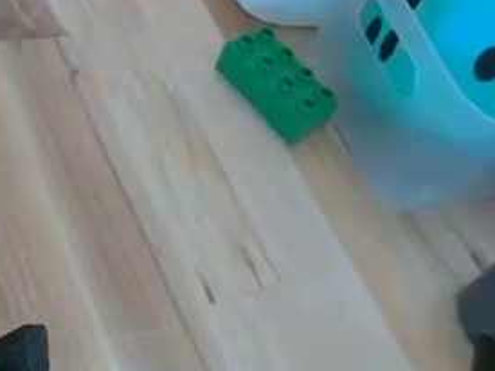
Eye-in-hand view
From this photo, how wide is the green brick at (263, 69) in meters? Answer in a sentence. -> I'd say 0.035 metres.
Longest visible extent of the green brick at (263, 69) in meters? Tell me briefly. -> About 0.065 metres, I think.
